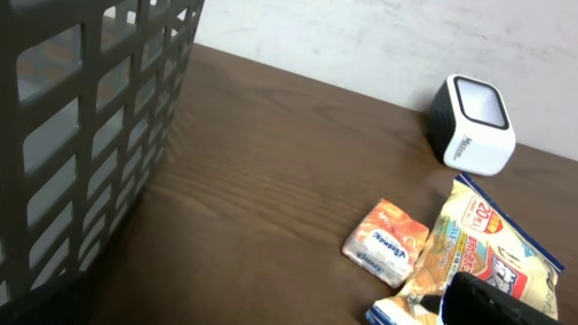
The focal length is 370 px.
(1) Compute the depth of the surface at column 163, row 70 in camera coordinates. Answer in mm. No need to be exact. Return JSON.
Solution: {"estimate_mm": 192}
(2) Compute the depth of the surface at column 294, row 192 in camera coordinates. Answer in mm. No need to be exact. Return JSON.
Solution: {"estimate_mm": 378}
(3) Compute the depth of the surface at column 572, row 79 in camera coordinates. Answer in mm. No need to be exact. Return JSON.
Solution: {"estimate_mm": 588}
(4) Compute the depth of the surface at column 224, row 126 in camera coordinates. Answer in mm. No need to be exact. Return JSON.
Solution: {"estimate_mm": 429}
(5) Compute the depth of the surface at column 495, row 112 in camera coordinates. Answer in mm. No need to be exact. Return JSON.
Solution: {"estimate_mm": 515}
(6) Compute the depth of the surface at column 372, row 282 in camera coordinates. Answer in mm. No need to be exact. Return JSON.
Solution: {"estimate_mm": 319}
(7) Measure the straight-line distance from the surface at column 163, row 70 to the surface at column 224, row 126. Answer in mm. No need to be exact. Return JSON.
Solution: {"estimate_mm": 238}
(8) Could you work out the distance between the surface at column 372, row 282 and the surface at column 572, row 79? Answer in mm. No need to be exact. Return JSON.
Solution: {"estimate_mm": 504}
